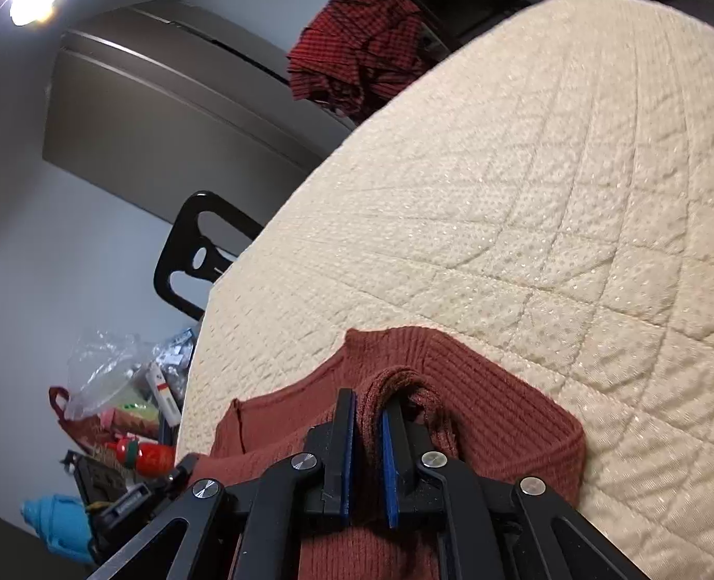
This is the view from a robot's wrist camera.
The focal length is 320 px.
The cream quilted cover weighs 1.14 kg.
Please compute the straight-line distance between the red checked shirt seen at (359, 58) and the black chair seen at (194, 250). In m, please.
0.704 m

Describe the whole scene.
A black gripper with blue-lined jaws is pinching a reddish-brown ribbed garment on a cream quilted surface. A black chair back and a clutter of bags and bottles are off to the left, with a grey cabinet-like piece and a checked cloth behind.

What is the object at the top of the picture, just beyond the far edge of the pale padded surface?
It is a bundle of red and black checked cloth.

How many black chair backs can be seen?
One black chair back can be seen.

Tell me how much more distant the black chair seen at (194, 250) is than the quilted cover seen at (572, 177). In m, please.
0.681 m

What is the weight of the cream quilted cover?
1.14 kg

